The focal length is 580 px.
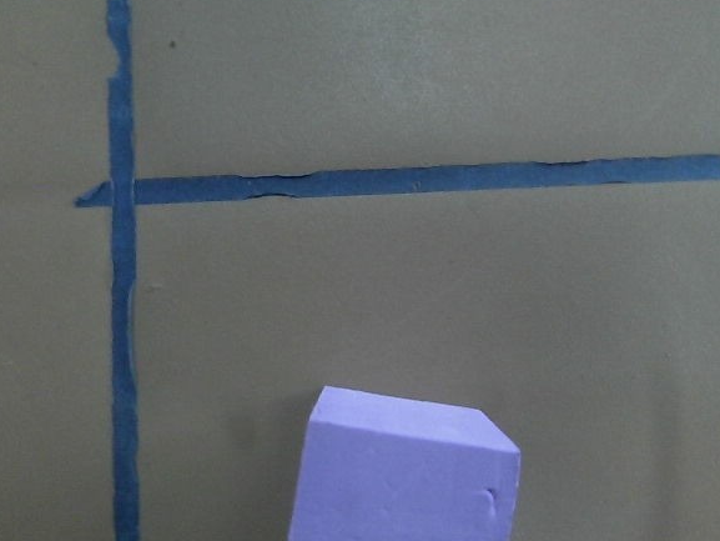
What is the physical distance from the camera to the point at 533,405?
218mm

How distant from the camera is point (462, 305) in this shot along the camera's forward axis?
221 millimetres

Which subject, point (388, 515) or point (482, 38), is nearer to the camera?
point (388, 515)

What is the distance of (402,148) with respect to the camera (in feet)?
0.74

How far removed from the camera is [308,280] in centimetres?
22.3

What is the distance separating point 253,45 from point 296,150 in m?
0.04

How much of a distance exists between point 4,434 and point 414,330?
0.532 ft

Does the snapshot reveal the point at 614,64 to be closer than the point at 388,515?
No

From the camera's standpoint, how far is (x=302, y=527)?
0.16m

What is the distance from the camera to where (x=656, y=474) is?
21.6cm

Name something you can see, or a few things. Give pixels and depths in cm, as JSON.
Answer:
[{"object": "purple block", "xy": [402, 500], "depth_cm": 15.6}]

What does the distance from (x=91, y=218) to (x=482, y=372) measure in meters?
0.16

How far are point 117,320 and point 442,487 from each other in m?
0.14

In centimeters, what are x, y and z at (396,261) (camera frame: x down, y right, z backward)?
(-0.3, 1.4, -22.2)

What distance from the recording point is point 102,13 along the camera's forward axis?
23.1 centimetres

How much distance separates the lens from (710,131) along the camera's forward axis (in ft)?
0.73

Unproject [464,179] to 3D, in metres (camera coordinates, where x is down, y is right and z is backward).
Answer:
(-0.035, 0.041, -0.224)
